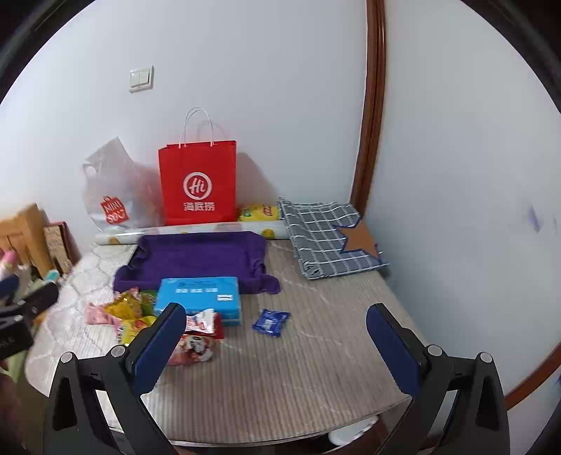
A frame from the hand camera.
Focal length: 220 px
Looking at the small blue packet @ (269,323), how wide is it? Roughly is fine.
about 45 mm

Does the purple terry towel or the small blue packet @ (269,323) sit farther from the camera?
the purple terry towel

